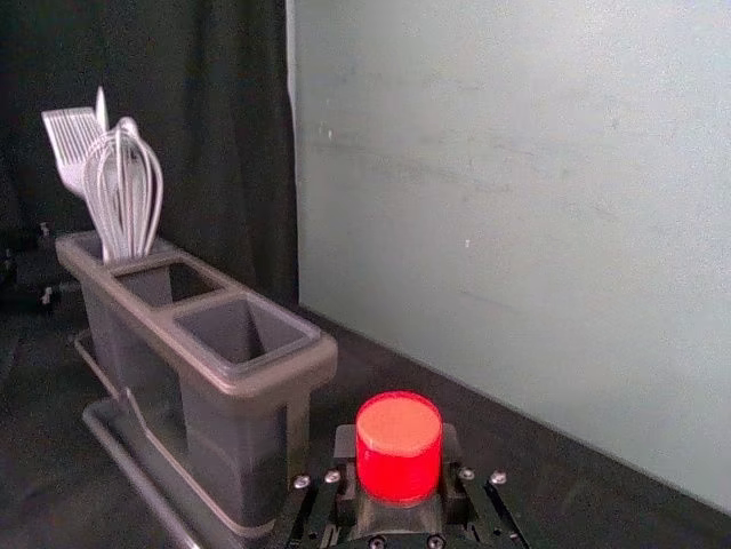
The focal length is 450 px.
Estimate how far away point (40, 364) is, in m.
0.44
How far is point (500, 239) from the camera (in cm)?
71.2
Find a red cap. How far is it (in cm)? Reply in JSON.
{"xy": [396, 423], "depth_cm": 13.1}
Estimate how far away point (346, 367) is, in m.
0.48
